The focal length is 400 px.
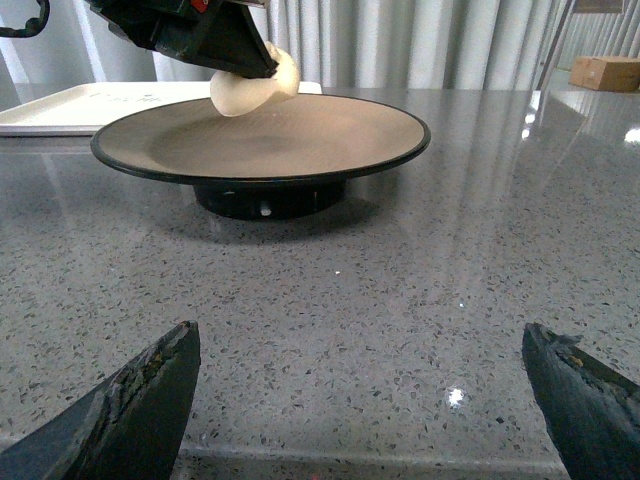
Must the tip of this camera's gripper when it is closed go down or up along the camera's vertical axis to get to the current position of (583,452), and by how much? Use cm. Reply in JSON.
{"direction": "down", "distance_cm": 1.9}

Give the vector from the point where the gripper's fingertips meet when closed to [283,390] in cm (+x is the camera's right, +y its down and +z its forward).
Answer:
(-2.1, 3.0, 4.3)

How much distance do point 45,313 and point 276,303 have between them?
0.104m

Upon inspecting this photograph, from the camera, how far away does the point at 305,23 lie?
2.105ft

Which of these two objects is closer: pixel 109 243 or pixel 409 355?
pixel 409 355

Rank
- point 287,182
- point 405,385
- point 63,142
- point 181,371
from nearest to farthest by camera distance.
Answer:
1. point 181,371
2. point 405,385
3. point 287,182
4. point 63,142

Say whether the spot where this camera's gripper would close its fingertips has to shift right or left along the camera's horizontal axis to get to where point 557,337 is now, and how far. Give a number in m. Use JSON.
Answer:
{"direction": "right", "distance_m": 0.046}

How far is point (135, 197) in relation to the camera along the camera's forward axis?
291mm

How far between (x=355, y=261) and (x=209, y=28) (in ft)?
0.515

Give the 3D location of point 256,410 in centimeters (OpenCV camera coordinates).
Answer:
(-2.2, 5.7, 13.6)

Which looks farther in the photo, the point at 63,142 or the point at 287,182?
the point at 63,142

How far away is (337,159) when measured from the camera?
30.6 centimetres

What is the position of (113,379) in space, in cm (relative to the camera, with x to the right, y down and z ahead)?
(-3.9, 2.6, 7.5)

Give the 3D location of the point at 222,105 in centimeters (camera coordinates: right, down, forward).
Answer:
(-7.3, -10.3, 29.5)

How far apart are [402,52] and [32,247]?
64.8 centimetres

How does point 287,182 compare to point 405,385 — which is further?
point 287,182

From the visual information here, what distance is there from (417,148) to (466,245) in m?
0.064

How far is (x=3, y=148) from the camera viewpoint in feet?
1.295

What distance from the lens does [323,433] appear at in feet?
0.422

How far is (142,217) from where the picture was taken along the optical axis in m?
0.263

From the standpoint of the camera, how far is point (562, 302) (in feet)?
0.618

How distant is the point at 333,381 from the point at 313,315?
38mm

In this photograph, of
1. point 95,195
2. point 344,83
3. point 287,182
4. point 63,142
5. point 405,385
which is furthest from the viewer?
point 344,83

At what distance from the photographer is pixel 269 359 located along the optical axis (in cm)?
15.6

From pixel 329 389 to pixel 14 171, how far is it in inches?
13.81

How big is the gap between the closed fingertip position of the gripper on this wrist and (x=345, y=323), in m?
0.074

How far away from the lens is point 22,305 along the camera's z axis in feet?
0.599
